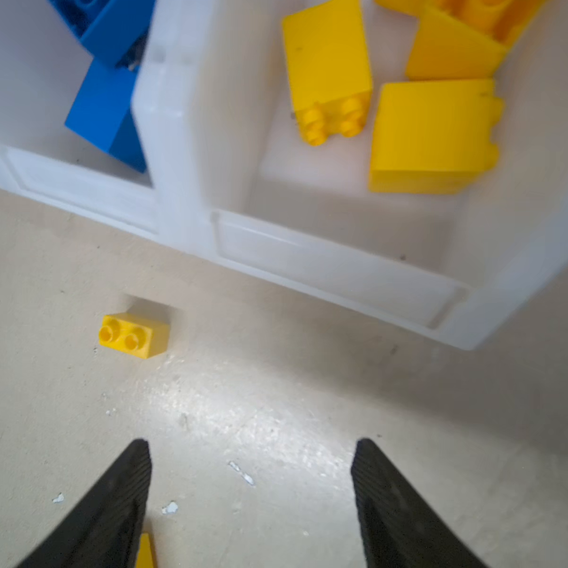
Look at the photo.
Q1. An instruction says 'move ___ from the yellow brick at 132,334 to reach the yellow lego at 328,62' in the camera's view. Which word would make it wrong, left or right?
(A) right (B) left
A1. (B) left

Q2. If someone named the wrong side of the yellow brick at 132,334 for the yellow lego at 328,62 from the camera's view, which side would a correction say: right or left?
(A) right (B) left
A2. (A) right

